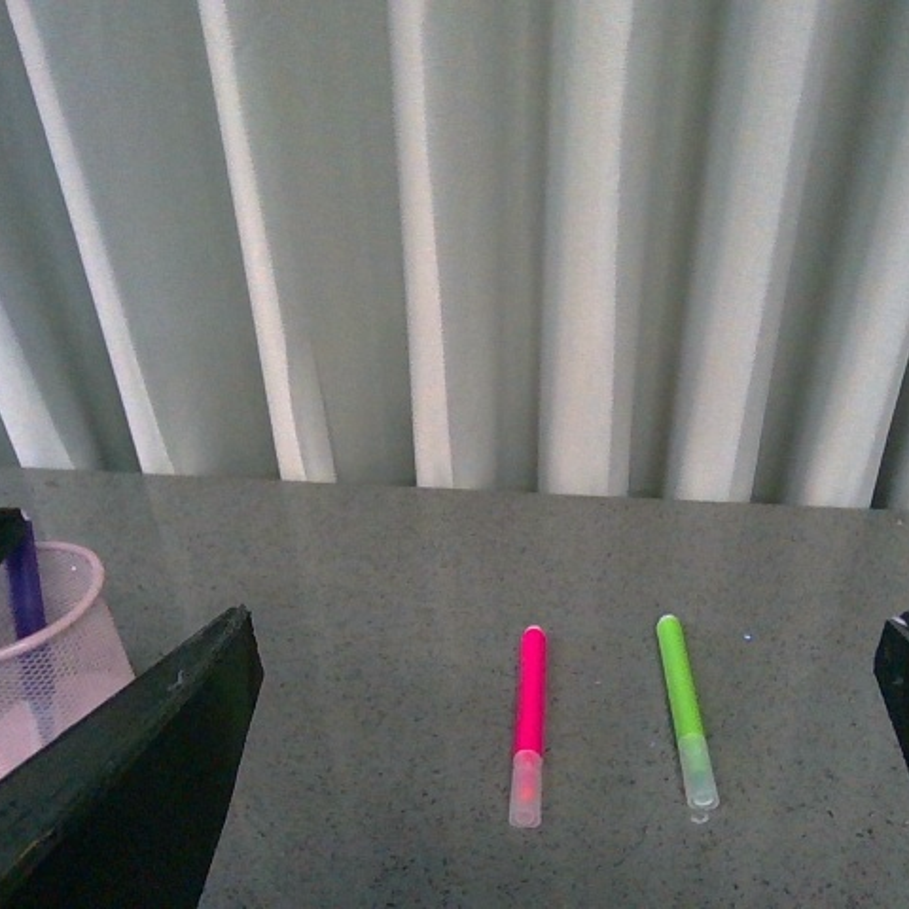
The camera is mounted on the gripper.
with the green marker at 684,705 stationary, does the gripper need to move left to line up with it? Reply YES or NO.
NO
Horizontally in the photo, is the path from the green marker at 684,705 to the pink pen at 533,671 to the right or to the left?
left
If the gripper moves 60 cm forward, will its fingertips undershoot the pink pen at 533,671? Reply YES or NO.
NO
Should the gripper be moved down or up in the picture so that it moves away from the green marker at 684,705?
up
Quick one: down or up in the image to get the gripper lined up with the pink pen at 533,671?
down
